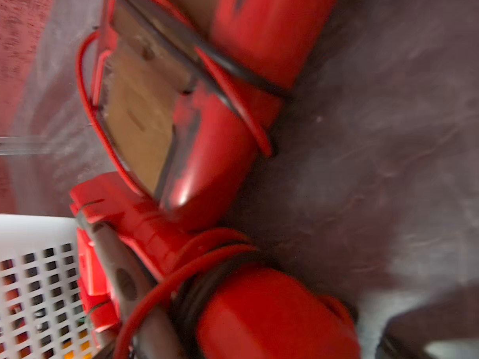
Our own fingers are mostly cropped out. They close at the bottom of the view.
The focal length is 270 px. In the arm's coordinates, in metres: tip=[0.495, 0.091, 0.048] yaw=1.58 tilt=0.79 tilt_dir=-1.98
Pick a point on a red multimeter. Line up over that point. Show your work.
Red multimeter: at (268, 311)
Going straight down, the gripper lands at: (250, 354)
Error right in the image ≈ 0.013 m
Error up in the image ≈ 0.024 m
Image right, in the arm's axes = (cos(yaw), sin(yaw)) = (cos(1.58), sin(1.58)) = (-0.009, 1.000)
Image up, in the arm's axes = (-sin(yaw), cos(yaw)) = (-1.000, -0.009)
Move = error right * image right + error up * image up = 0.013 * (-0.009, 1.000) + 0.024 * (-1.000, -0.009) = (-0.024, 0.013) m
Target = tip + move = (0.495, 0.091) + (-0.024, 0.013) = (0.471, 0.104) m
Length of the move = sqrt((-0.024)^2 + 0.013^2) = 0.027 m
Lined up already (within 0.02 m)? 0.027 >= 0.02, so no
